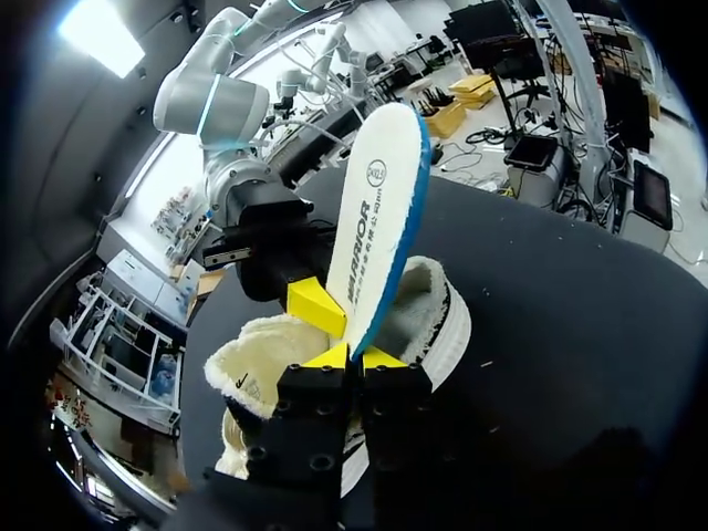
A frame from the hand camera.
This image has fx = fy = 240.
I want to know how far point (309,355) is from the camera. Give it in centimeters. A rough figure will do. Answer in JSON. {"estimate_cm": 13}
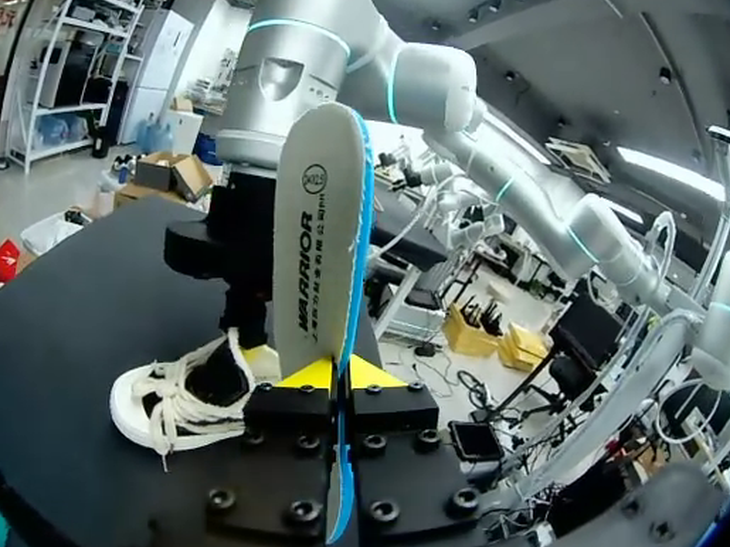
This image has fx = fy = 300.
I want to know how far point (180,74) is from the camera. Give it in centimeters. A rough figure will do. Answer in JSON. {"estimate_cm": 307}
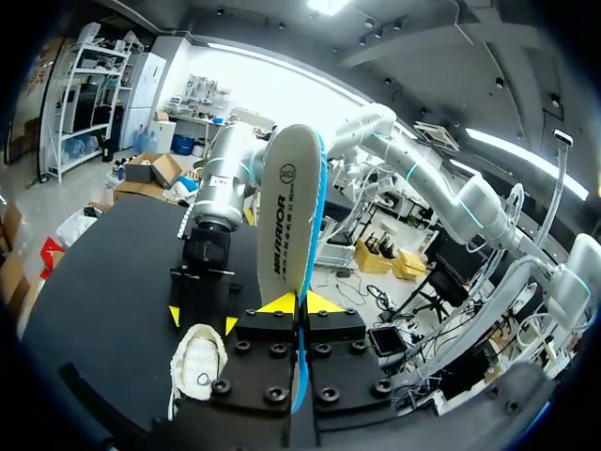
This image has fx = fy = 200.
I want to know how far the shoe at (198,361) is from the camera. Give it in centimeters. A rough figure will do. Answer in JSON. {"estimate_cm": 23}
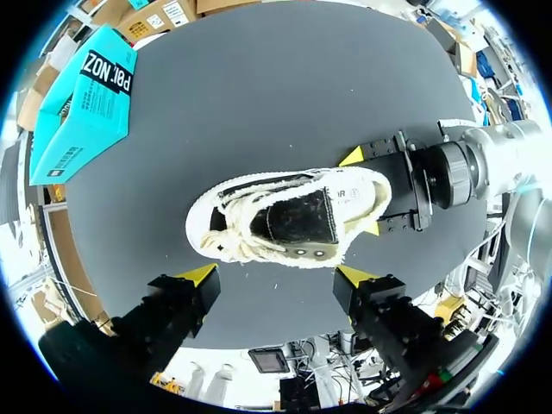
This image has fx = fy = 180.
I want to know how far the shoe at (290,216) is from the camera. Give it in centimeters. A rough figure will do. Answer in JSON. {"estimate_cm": 16}
